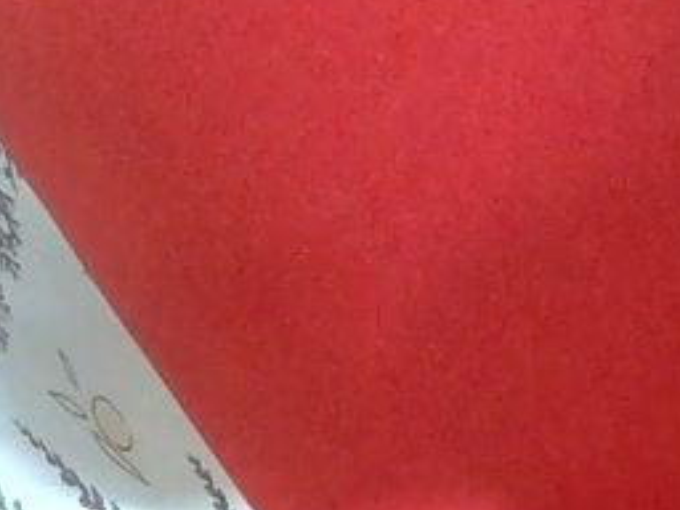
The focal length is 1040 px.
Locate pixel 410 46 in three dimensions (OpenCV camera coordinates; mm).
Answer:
(5, -13, 67)

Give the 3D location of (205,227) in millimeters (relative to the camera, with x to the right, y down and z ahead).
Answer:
(-11, -2, 92)

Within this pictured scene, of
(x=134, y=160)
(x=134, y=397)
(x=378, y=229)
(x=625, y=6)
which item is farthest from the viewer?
(x=134, y=397)

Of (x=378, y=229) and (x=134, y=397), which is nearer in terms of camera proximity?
(x=378, y=229)

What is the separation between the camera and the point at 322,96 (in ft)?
0.246

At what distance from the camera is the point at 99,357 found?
4.80 inches

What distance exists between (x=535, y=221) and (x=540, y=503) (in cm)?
2.3

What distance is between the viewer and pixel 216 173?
0.088 m

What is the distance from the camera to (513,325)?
2.76 inches

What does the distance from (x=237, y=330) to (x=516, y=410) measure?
1.22 inches

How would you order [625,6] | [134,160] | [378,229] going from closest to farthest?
[625,6]
[378,229]
[134,160]

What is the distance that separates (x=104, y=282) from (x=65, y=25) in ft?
0.090

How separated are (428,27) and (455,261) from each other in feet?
0.052

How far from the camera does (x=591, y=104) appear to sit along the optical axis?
0.193 ft

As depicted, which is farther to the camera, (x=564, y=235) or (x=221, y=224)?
(x=221, y=224)

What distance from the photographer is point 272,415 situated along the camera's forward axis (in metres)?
0.097

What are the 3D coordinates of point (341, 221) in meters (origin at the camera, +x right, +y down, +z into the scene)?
(0.000, -0.002, 0.079)

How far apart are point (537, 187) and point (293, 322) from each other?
0.100 ft

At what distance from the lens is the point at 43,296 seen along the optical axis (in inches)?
4.97

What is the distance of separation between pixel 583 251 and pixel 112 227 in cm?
5.6

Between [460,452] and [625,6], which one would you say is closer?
[625,6]

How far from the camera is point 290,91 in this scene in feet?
0.253

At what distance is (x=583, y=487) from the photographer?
2.81 inches
